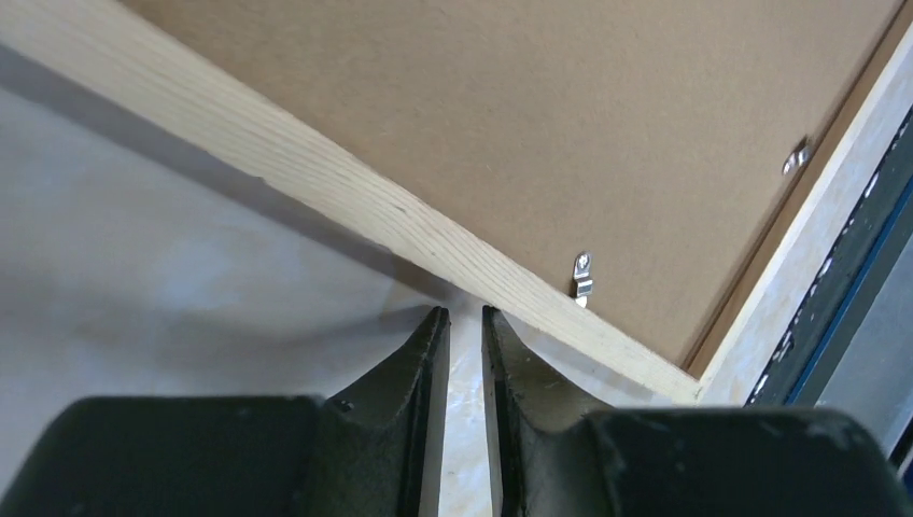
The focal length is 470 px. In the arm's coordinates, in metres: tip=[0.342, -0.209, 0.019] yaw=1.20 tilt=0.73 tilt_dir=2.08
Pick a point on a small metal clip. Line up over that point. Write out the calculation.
Small metal clip: pixel (585, 259)
Going straight down, the gripper lands at: (452, 309)
Gap right in the image: about 0.054 m
Gap up in the image: about 0.009 m
Image right, in the arm's axes = (cos(yaw), sin(yaw)) = (cos(1.20), sin(1.20)) = (0.362, 0.932)
Image up, in the arm's axes = (-sin(yaw), cos(yaw)) = (-0.932, 0.362)
Move = gap right * image right + gap up * image up = 0.054 * (0.362, 0.932) + 0.009 * (-0.932, 0.362) = (0.011, 0.054) m
Target = tip + move = (0.342, -0.209) + (0.011, 0.054) = (0.353, -0.155) m
Length of the move = sqrt(0.011^2 + 0.054^2) = 0.055 m
Lined up to begin with (within 0.02 m)? 0.055 >= 0.02, so no
